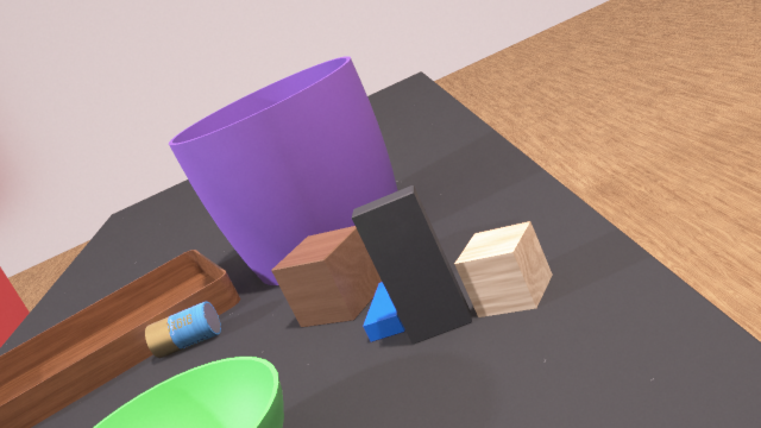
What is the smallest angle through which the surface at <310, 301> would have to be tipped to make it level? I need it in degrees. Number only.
90

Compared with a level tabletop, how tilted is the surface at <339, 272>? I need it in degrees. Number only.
90

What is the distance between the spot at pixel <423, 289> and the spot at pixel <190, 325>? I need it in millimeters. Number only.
279

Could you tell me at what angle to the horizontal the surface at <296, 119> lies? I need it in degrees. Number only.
89

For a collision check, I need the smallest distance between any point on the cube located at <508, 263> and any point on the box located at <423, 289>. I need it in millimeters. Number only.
5

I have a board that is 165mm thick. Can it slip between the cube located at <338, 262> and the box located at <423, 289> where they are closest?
no

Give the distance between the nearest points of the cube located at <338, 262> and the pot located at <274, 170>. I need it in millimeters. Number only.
46

